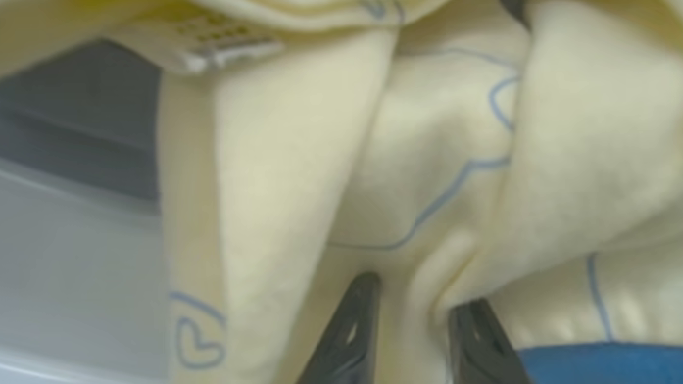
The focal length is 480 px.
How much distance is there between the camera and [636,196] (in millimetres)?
78

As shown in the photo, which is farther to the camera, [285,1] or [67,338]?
[67,338]

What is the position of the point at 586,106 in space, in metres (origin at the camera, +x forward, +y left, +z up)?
(0.079, -0.041, 0.015)

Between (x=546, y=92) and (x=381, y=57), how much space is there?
29 millimetres

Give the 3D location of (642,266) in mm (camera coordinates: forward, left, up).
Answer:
(84, -58, -14)

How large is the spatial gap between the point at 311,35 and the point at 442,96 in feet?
0.078

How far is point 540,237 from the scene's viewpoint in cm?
8.2

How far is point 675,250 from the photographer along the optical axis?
83 millimetres

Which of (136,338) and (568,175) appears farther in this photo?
(136,338)

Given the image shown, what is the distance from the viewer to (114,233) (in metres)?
0.108

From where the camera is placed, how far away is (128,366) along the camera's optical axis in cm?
13.4

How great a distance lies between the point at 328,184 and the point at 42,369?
0.341 feet

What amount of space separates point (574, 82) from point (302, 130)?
0.154ft

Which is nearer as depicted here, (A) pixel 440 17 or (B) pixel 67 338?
(A) pixel 440 17

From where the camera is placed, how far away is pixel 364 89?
0.083 m

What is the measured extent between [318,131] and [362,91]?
0.033 ft

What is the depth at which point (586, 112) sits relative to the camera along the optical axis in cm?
7.8

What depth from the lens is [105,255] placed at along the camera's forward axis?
0.370 feet

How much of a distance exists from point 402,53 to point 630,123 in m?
0.042

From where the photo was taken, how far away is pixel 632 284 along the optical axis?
8.5 centimetres

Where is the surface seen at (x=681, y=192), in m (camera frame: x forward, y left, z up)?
(0.077, -0.059, 0.000)
